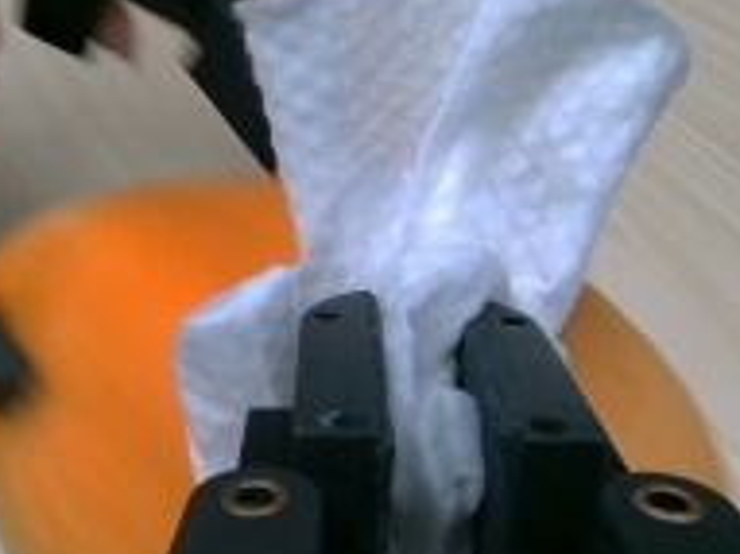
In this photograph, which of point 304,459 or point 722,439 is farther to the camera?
point 722,439

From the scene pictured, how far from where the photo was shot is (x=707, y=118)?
304mm

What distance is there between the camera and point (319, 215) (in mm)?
107

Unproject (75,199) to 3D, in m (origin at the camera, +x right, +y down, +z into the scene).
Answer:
(-0.100, -0.026, 0.281)

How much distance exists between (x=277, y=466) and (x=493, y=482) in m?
0.02

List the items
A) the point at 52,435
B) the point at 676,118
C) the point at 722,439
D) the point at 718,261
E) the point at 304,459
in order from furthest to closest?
1. the point at 676,118
2. the point at 718,261
3. the point at 722,439
4. the point at 52,435
5. the point at 304,459

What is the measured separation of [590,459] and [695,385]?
17.4 cm

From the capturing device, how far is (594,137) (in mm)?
102

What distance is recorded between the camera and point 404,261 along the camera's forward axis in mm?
101

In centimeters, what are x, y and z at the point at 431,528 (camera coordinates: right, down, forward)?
(0.6, 2.5, 8.4)

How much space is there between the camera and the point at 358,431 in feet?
0.23

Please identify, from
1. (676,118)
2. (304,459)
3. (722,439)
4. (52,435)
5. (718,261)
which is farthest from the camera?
(676,118)

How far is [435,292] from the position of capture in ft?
0.32

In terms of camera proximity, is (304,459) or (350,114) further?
(350,114)

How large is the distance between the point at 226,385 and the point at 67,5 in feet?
0.42

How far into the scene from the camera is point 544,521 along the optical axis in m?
0.07

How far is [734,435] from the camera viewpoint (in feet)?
0.72

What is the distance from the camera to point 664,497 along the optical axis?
2.71 inches

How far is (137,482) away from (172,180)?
203 mm

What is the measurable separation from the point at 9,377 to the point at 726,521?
7.7 centimetres

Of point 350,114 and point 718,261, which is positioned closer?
point 350,114

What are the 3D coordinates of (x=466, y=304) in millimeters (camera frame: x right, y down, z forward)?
(11, 3, 98)

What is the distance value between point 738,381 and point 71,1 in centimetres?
19.3
